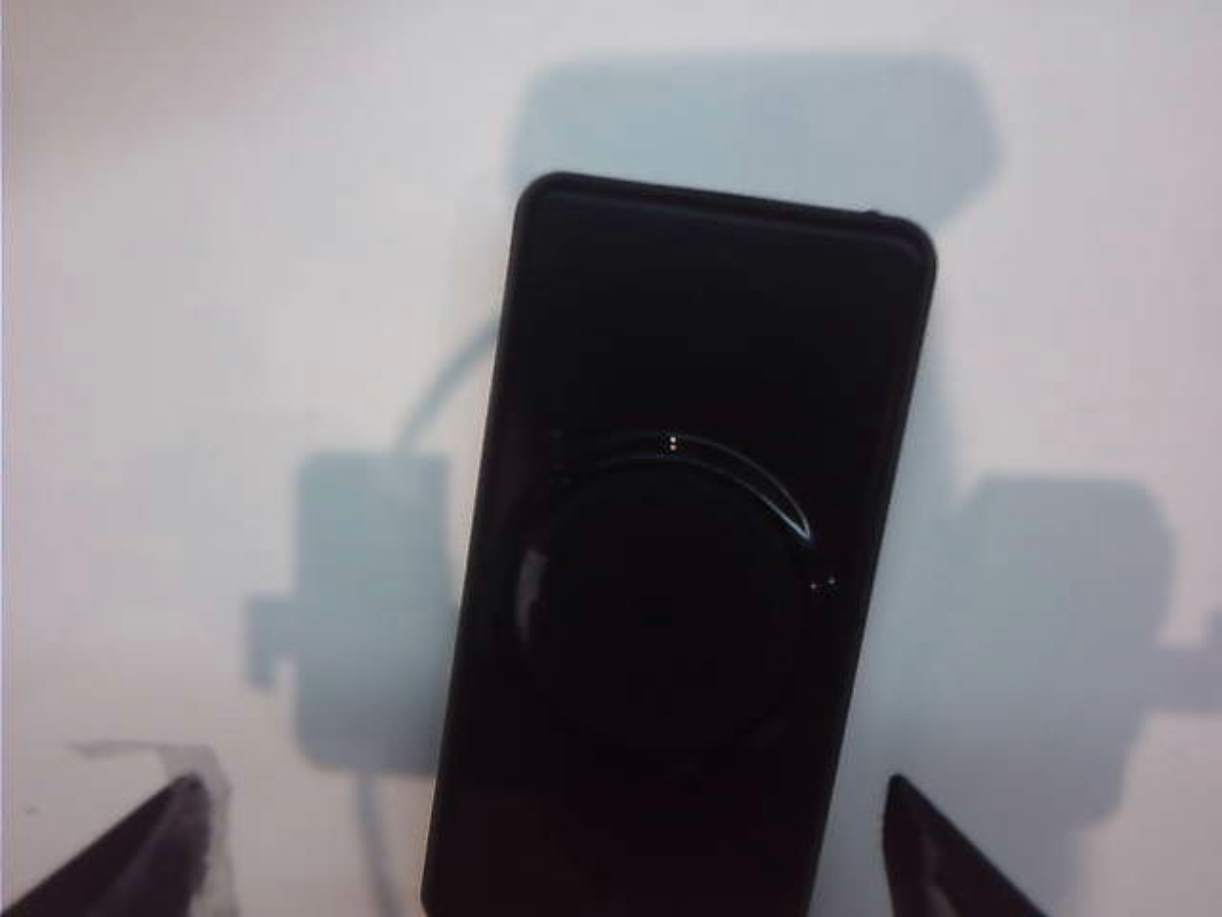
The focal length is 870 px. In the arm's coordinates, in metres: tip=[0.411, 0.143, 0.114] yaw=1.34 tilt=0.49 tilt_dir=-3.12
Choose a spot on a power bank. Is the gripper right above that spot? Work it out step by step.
Power bank: pixel (688, 535)
Going straight down, the gripper lands at: (616, 646)
Offset right in the image ≈ 0.012 m
Offset up in the image ≈ 0.020 m
Image right, in the arm's axes = (cos(yaw), sin(yaw)) = (cos(1.34), sin(1.34)) = (0.229, 0.973)
Image up, in the arm's axes = (-sin(yaw), cos(yaw)) = (-0.973, 0.229)
Move = offset right * image right + offset up * image up = 0.012 * (0.229, 0.973) + 0.020 * (-0.973, 0.229) = (-0.017, 0.016) m
Goal = tip + move = (0.411, 0.143) + (-0.017, 0.016) = (0.394, 0.159) m
Distance to move = sqrt((-0.017)^2 + 0.016^2) = 0.023 m
Lined up (within 0.02 m)? 0.023 >= 0.02, so no
